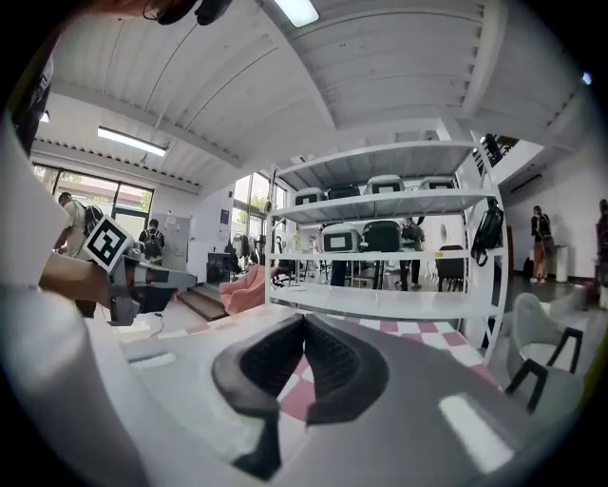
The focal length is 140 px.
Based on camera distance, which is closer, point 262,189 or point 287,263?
point 287,263

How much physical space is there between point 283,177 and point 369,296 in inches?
57.94

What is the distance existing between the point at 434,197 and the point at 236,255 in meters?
4.851

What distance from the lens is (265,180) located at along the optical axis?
5.970 m

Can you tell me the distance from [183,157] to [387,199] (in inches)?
139.75

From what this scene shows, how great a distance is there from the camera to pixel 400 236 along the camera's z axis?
38.93 inches

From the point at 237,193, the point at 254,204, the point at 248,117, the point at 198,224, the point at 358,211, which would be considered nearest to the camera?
the point at 358,211

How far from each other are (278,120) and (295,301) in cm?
231.1

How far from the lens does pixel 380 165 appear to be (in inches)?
46.78

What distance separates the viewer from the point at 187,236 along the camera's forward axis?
114.16 inches

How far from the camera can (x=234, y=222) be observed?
15.178 feet

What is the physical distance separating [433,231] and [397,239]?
418.9 cm

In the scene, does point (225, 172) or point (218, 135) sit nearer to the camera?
point (218, 135)

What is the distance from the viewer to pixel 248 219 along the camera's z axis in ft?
16.975

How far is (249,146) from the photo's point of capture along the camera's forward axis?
2.159m

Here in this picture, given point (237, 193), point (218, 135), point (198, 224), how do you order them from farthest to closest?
point (237, 193) → point (198, 224) → point (218, 135)

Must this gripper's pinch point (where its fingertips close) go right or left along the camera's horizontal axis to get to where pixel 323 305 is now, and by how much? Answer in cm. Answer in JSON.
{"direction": "right", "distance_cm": 14.5}

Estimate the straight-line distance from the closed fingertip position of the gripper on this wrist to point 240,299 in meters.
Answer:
1.785

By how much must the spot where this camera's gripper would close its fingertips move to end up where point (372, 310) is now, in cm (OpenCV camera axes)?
(46.9, 40.3, 76.7)

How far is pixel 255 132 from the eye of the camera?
187.3 centimetres

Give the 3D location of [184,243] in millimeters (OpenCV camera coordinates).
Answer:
(-2839, -8, 2827)

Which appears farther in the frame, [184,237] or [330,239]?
[184,237]

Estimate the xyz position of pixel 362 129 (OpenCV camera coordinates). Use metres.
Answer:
(0.764, -1.506, 1.542)

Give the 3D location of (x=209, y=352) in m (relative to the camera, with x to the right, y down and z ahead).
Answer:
(-0.251, 0.287, 0.283)

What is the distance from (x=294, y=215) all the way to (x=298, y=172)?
1.469 ft

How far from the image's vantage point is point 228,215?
4.309 meters

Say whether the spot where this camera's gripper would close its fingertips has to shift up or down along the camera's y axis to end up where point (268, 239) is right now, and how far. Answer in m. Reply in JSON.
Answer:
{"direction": "up", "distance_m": 0.093}
